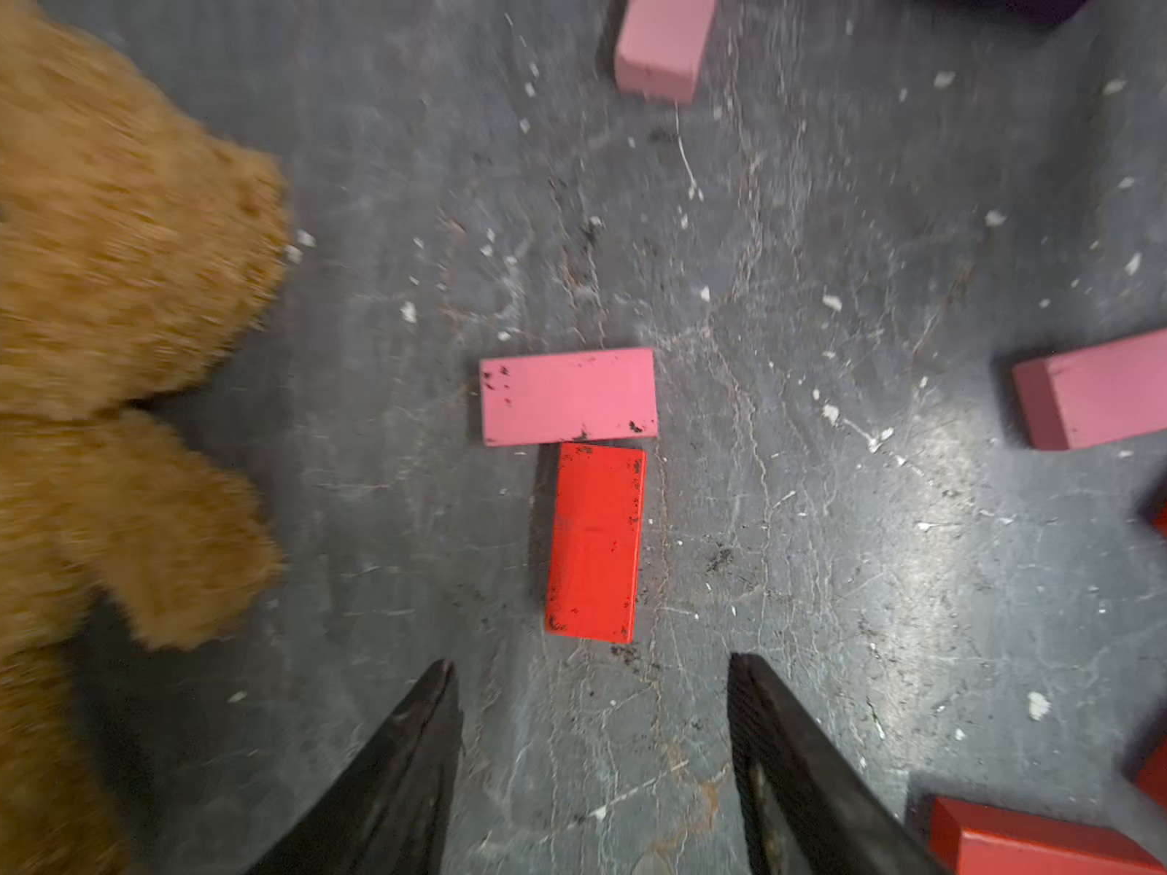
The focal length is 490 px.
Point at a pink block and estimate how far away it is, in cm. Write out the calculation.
Pixel: (567, 396)
Endpoints: (481, 402), (655, 391)
Size in the image = sqrt((655 - 481)**2 + (402 - 391)**2) = 174 px
True size ~ 5.9 cm
Depth = focal length * true size / size in the image = 490 * 5.9 / 174 = 16.6 cm
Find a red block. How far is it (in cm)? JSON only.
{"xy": [594, 542], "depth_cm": 16.2}
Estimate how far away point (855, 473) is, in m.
0.165
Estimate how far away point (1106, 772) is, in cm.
15.5
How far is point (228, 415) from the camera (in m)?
0.190
